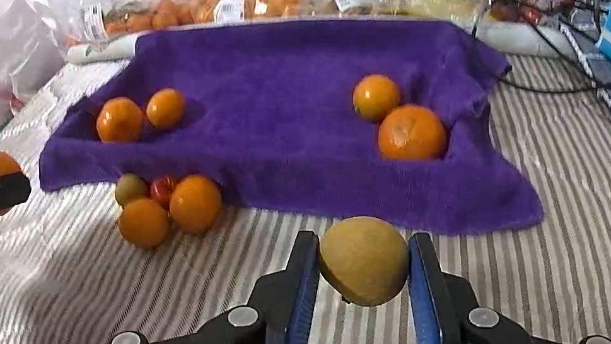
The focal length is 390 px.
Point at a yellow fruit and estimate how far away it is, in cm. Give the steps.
Pixel: (364, 262)
Edge pixels: (364, 216), (364, 306)
Span in pixels = 306 - 216 = 90 px
Physical span ≈ 2.7 cm
Distance from the camera = focal length * physical span / span in pixels = 390 * 2.7 / 90 = 11.7 cm
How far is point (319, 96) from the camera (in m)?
0.326
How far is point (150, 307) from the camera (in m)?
0.187
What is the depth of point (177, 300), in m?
0.192
